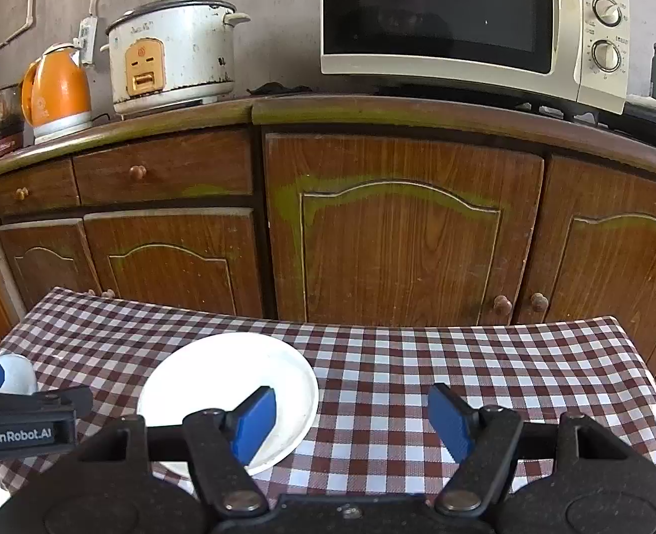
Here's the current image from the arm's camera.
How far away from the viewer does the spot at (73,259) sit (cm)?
64.5 cm
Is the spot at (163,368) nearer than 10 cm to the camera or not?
no
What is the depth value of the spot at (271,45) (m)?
0.838 m
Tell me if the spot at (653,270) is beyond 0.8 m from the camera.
no
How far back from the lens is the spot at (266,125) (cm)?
46.4 cm
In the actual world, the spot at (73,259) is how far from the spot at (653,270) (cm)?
105.7 cm
